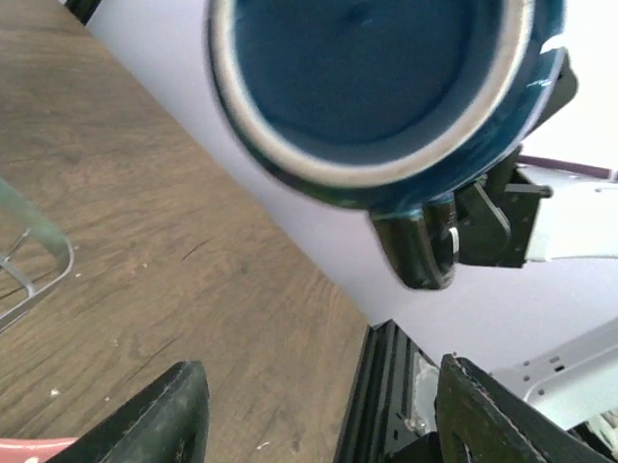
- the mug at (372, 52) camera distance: 0.097 meters
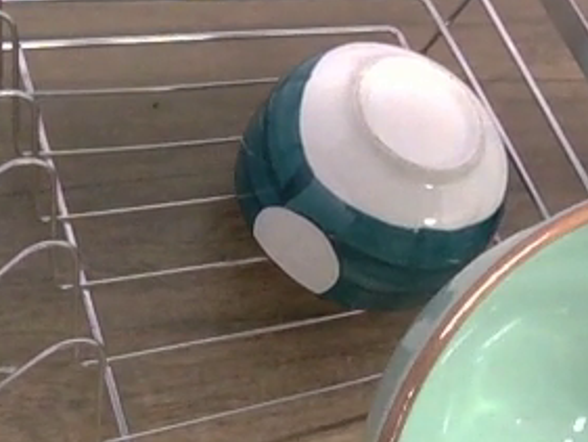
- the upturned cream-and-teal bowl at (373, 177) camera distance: 0.303 meters
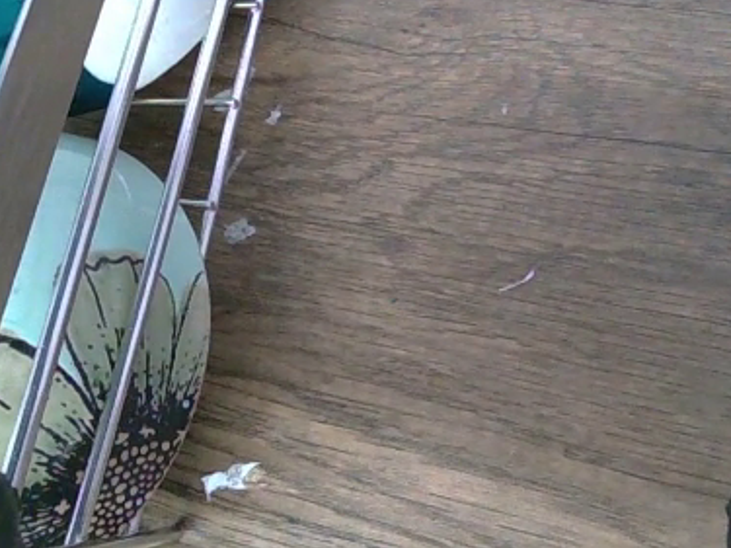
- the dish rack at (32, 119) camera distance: 0.106 meters
